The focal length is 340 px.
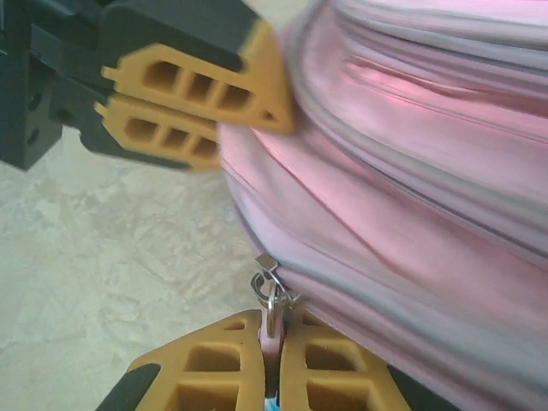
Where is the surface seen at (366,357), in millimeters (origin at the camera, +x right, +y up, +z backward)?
(18, -30, -66)

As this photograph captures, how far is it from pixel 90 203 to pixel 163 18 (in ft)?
0.671

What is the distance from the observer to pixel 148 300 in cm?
17.5

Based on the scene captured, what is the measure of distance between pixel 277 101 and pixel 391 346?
7.8cm

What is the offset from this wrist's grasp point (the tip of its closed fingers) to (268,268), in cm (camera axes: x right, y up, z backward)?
(-0.2, 1.5, -0.3)

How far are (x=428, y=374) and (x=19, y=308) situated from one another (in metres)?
0.236

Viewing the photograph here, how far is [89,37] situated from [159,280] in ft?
0.420

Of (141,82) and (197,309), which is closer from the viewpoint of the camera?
(141,82)

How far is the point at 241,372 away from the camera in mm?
61

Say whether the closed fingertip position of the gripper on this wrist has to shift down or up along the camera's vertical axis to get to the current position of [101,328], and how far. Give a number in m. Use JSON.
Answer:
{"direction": "down", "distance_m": 0.031}

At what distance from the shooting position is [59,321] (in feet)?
0.619

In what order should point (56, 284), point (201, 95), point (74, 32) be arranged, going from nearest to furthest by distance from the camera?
point (74, 32) < point (201, 95) < point (56, 284)

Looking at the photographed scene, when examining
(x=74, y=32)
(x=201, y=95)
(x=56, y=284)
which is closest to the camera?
(x=74, y=32)

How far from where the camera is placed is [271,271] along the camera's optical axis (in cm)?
9.6

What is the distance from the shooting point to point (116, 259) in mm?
203

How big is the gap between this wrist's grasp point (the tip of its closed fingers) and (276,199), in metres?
0.036

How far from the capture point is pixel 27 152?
11.3cm

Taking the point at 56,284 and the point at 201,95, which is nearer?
the point at 201,95

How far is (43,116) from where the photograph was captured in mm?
109

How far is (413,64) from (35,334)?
228 mm

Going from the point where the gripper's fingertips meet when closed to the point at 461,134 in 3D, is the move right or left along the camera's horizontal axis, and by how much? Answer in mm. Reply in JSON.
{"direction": "right", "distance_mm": 54}

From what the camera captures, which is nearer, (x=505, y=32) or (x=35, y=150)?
(x=505, y=32)

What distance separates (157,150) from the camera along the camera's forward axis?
11.9 cm

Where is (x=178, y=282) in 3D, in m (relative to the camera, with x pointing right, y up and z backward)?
(-0.049, -0.041, -0.175)

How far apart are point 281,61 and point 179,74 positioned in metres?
0.038

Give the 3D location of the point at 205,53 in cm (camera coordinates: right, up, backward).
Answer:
(-1.9, 4.2, -9.4)

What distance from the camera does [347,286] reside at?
0.085 m
